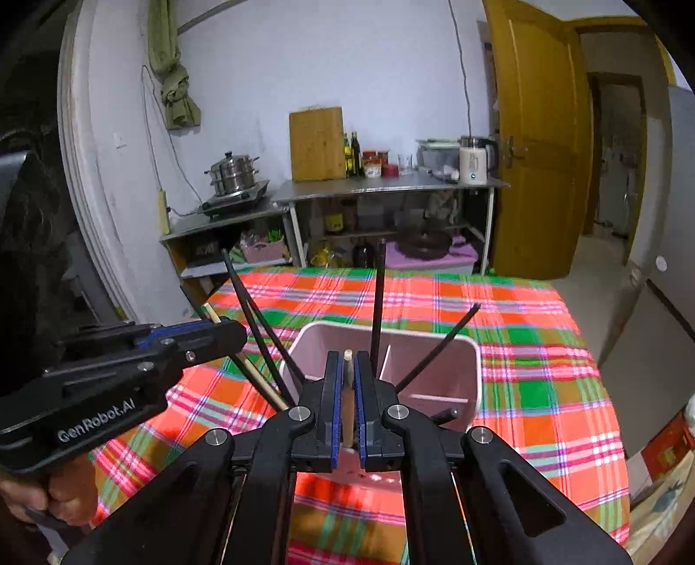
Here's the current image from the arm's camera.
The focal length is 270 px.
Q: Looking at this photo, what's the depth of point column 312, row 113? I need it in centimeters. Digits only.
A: 133
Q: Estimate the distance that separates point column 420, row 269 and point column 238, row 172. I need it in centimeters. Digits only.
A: 107
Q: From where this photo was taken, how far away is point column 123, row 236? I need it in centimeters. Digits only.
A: 91
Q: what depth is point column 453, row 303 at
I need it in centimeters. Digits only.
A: 46
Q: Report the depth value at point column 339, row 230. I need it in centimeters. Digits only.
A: 160
